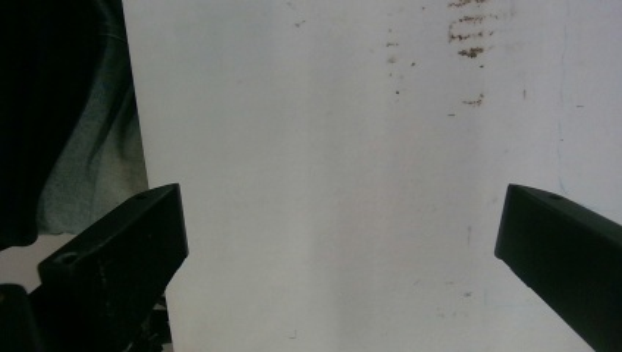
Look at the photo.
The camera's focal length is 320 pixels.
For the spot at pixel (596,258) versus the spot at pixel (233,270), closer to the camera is the spot at pixel (596,258).
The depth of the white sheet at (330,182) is 23.0 centimeters.
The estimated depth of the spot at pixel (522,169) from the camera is 22.5 centimeters.
